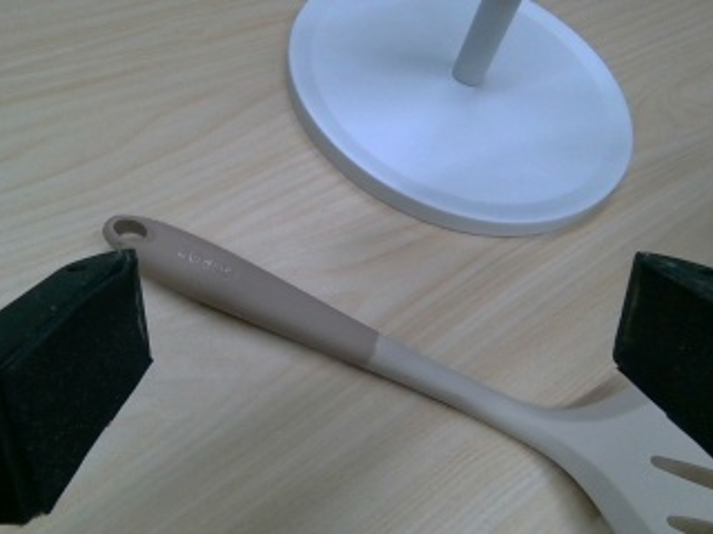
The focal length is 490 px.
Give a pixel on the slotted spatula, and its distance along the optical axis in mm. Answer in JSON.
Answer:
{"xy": [344, 334], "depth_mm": 190}

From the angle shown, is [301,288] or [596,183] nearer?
[301,288]

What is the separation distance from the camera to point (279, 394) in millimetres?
186

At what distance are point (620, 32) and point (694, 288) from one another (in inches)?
14.66

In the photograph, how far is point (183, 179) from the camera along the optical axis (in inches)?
8.82

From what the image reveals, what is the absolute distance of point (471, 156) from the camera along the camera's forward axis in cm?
25.5

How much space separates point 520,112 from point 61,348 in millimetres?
273

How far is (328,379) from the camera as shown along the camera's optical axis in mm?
193

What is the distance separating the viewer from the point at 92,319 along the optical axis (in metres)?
0.07

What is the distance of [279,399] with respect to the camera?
0.18 m

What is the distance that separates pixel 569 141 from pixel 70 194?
0.26m

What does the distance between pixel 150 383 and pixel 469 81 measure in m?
0.23

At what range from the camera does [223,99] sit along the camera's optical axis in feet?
0.83

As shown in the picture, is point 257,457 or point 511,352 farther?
point 511,352

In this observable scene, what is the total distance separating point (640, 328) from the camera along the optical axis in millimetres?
87

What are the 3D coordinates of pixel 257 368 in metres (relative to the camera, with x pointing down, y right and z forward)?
(0.040, -0.039, 0.189)

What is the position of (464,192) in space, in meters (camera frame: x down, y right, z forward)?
(-0.037, 0.054, 0.242)

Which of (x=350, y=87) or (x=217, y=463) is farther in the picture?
(x=350, y=87)
